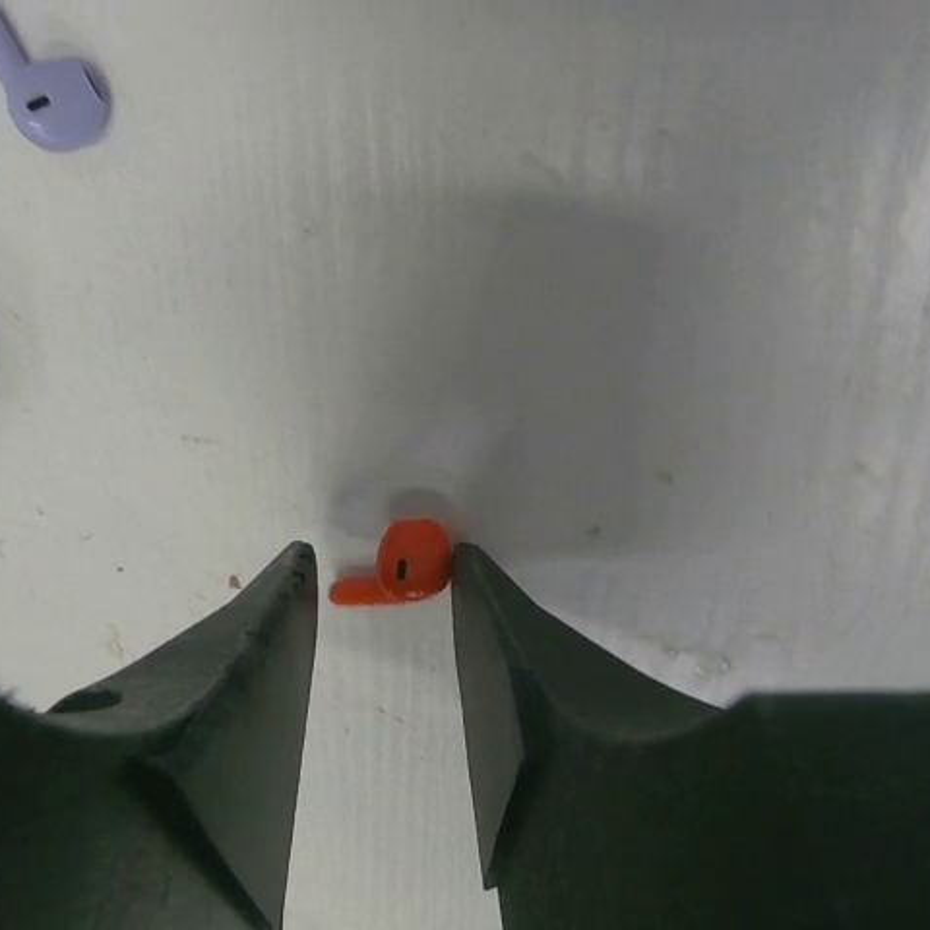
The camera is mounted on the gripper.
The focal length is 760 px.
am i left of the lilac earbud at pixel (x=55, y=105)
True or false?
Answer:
False
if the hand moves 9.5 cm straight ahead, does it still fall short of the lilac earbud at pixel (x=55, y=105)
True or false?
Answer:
False
